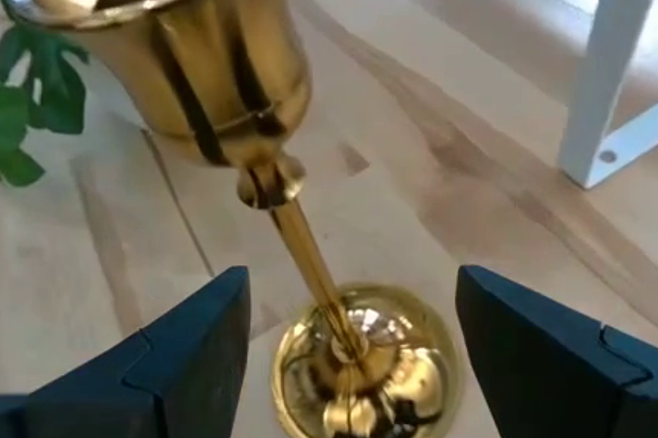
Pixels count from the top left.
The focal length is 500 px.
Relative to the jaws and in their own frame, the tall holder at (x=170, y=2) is 29 millimeters left, 58 millimeters up and 30 millimeters back.
